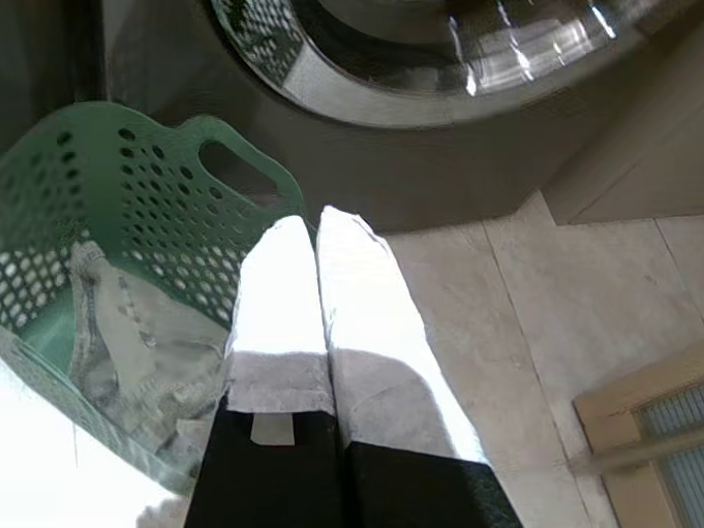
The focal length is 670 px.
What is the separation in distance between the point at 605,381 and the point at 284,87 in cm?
69.7

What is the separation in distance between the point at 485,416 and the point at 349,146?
0.45m

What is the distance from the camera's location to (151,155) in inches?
27.93

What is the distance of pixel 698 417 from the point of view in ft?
2.69

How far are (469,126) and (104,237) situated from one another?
48.1 cm

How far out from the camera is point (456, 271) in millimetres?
1084

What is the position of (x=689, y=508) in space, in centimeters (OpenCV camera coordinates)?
(39.1, 28.8, 84.2)

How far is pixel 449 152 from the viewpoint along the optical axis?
866 mm

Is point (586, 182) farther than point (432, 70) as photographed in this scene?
Yes

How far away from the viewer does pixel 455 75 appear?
0.71m

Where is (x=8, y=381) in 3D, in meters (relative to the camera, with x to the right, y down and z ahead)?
(-0.439, 0.151, 0.801)

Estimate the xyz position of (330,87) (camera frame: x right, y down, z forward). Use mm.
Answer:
(-24, -177, 666)

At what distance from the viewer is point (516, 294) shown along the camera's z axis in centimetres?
109.4

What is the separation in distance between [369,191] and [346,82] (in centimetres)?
26.6

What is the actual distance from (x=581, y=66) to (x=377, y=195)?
11.96 inches

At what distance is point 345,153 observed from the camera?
80.7 cm

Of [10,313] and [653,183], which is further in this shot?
[653,183]

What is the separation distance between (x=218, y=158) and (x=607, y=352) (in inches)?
27.96

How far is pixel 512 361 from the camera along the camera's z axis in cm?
103.6

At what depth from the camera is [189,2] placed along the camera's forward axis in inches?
21.78

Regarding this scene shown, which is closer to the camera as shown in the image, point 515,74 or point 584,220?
point 515,74
